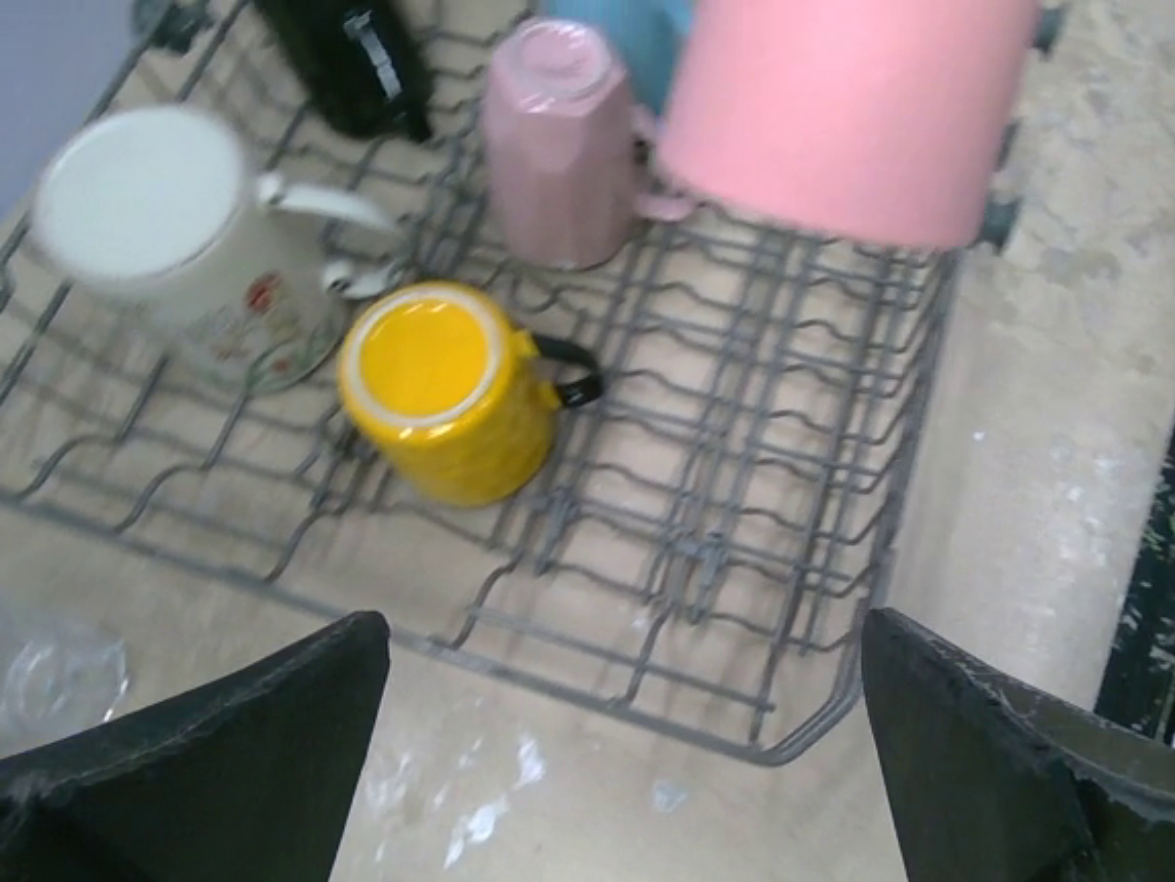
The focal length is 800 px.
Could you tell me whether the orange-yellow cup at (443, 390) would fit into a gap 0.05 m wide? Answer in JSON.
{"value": false}
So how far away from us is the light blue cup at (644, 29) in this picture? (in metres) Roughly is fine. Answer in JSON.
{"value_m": 0.43}
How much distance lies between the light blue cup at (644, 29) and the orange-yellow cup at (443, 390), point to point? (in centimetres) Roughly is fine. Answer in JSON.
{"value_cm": 23}
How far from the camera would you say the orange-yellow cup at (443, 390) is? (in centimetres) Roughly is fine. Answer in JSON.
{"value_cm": 35}
